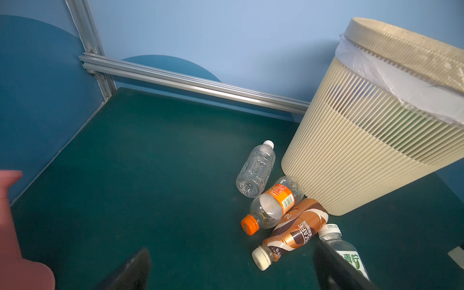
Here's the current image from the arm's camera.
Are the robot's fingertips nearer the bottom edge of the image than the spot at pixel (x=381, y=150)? Yes.
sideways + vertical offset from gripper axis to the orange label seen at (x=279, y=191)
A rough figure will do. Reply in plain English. In the gripper's frame, pointing the fingers straight at the orange label seen at (x=279, y=191) calls for a shift of 4 inches right and 4 inches down.
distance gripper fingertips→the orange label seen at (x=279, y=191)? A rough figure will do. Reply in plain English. The orange label seen at (x=279, y=191) is located 10 inches from the end effector's fingertips.
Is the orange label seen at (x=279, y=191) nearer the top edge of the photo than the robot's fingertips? Yes.
